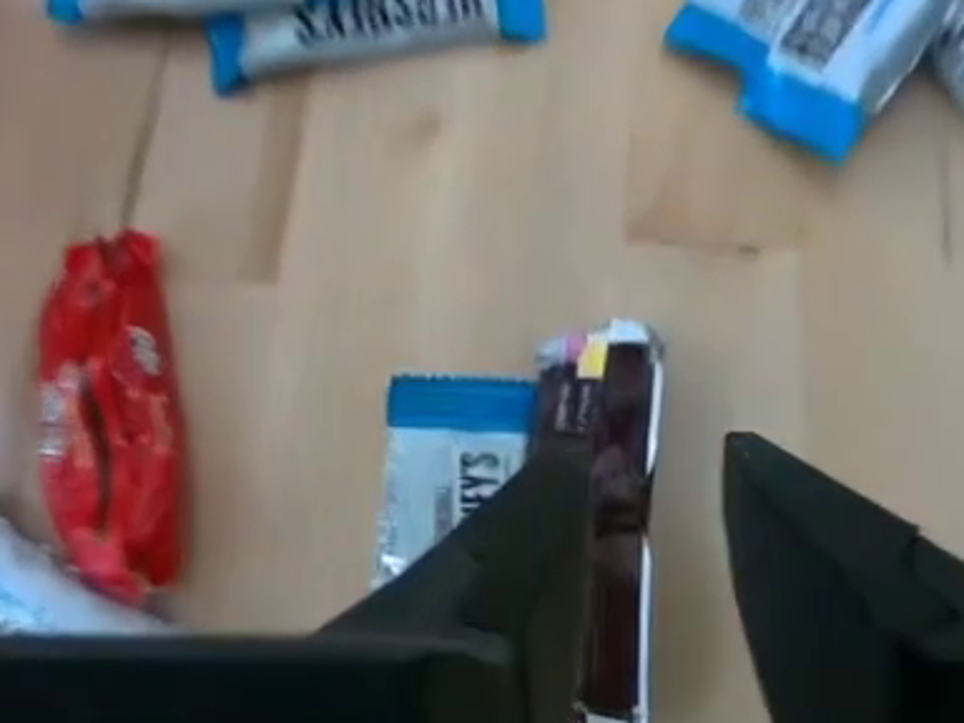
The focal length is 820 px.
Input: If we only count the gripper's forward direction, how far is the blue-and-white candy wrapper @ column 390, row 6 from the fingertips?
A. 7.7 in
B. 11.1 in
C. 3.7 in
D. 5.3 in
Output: D.
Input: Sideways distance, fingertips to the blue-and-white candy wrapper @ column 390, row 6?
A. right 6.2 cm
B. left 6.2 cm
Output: B.
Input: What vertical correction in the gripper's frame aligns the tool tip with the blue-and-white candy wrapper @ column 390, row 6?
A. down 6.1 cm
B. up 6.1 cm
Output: B.
